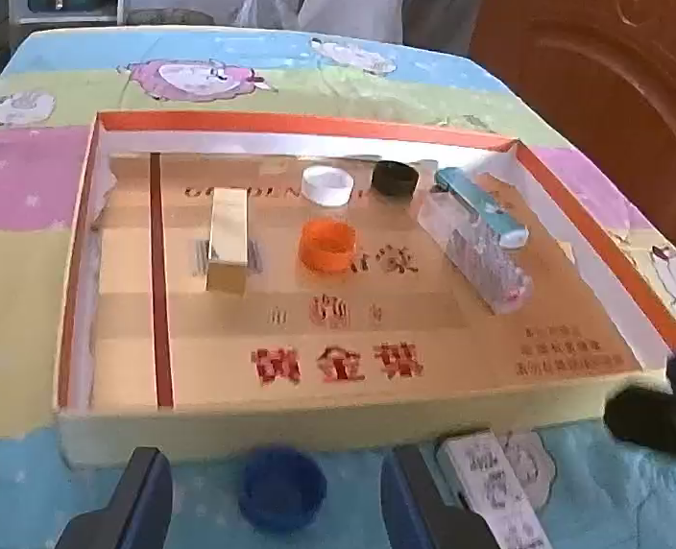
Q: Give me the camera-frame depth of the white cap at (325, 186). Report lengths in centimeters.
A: Around 36.1 centimeters.
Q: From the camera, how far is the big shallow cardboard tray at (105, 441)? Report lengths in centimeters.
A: That's 17.9 centimeters.
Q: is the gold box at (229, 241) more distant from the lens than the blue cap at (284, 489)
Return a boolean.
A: true
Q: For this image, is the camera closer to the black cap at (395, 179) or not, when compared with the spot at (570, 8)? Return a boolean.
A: true
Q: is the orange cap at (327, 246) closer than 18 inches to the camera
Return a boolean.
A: true
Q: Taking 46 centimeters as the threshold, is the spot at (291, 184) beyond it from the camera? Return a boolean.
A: false
